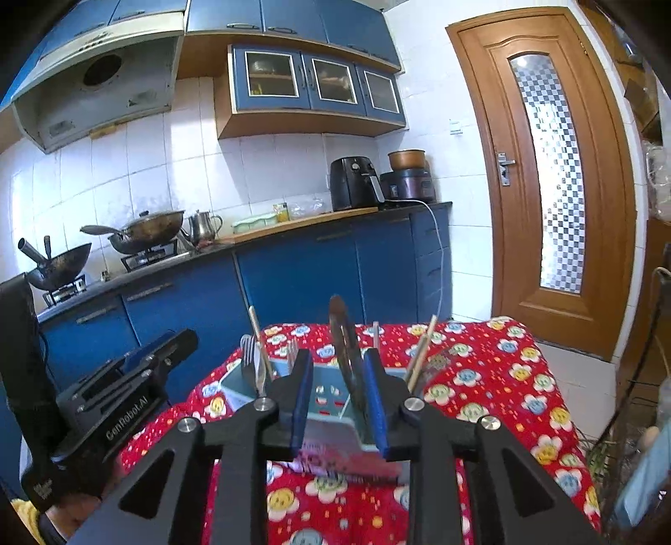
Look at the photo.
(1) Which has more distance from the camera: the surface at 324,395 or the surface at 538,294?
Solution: Farther: the surface at 538,294
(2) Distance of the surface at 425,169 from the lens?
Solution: 130.2 cm from the camera.
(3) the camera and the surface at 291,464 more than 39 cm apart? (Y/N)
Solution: N
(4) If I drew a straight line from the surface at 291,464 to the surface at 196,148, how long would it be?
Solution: About 132.5 cm, straight-line.
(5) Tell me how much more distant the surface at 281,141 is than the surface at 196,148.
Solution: Depth difference is 24.9 cm.
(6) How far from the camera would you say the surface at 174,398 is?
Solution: 66.4 cm from the camera.
